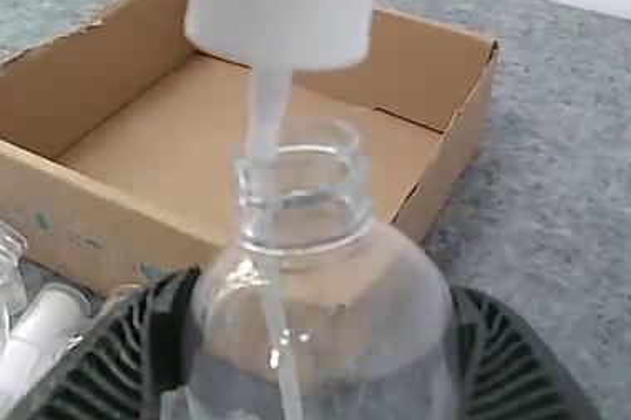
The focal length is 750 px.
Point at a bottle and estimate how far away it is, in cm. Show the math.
Pixel: (364, 299)
Edges: (188, 330), (454, 330)
Apparent size = 454 - 188 = 266 px
Actual size ≈ 3.9 cm
Depth = focal length × actual size / apparent size = 750 × 3.9 / 266 = 11.0 cm
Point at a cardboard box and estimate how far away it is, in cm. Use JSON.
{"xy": [98, 141], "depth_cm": 34.2}
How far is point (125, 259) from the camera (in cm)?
25.0
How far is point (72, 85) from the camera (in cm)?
32.4
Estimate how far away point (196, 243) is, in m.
0.22
